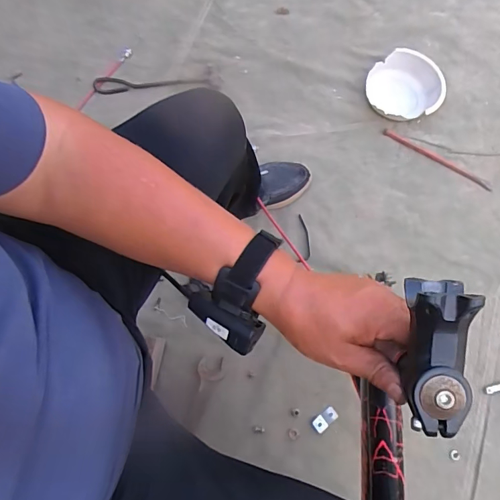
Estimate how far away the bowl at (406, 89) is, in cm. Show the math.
Opposite edges: (365, 84), (446, 84)
Real size ≈ 19.6 cm
Size in the image = 446 - 365 = 81 px
Focal length ≈ 410 px
Depth = focal length × real size / size in the image = 410 × 19.6 / 81 = 99.2 cm
